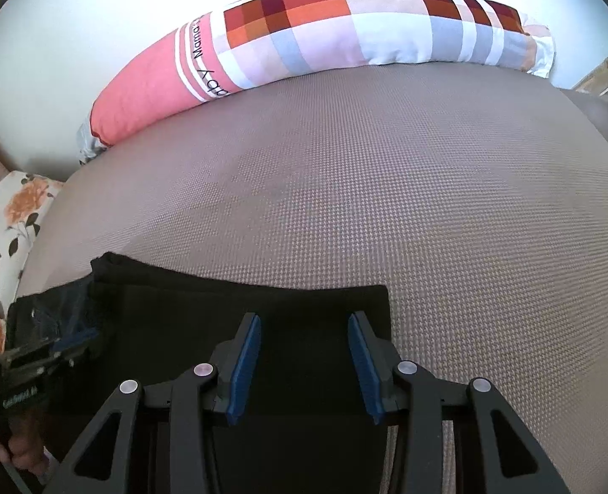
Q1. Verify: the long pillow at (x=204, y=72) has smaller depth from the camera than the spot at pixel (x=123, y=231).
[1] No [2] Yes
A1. [1]

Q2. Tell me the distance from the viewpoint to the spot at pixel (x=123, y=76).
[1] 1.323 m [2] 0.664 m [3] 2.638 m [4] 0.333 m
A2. [4]

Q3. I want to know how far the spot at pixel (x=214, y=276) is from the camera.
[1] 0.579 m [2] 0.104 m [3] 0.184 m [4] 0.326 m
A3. [3]

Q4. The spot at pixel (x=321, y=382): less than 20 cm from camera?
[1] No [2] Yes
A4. [2]

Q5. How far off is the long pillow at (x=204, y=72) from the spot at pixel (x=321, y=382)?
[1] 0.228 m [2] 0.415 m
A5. [2]

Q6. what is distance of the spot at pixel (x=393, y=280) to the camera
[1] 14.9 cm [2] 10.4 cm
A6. [1]

